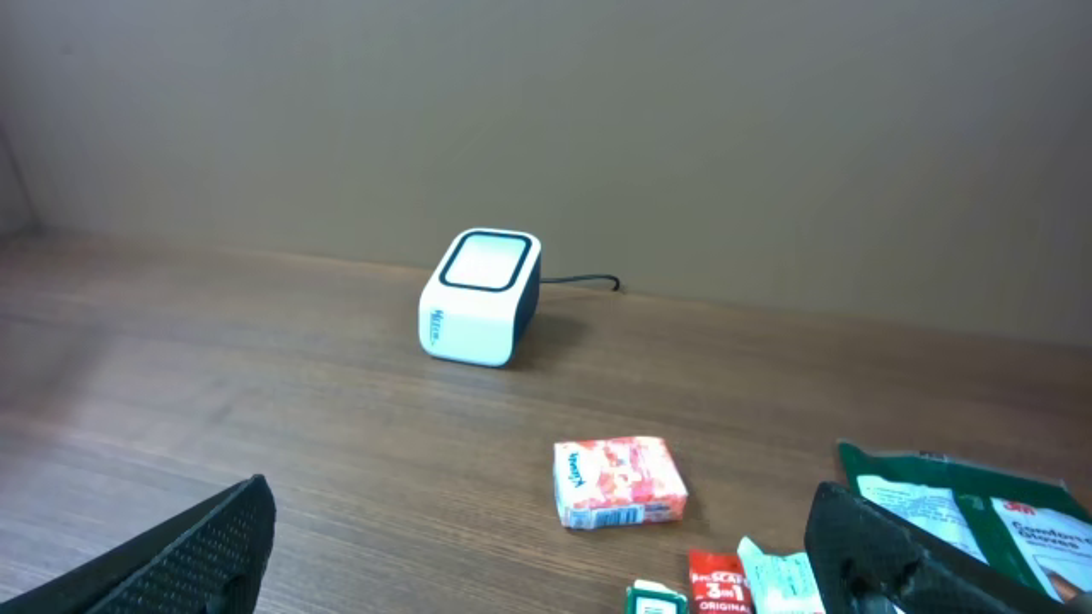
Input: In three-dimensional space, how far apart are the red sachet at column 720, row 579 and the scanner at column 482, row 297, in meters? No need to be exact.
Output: Somewhere around 0.28 meters.
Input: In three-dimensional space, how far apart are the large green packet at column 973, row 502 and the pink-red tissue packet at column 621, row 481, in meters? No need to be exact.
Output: Somewhere around 0.21 meters.
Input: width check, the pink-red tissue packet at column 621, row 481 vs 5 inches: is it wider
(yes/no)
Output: no
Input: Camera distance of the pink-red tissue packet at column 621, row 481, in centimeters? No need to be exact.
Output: Roughly 33 centimeters from the viewpoint.
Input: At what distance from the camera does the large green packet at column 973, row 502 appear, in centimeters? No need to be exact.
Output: Looks like 33 centimeters.
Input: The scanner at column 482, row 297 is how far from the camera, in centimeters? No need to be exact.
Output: It's 48 centimeters away.
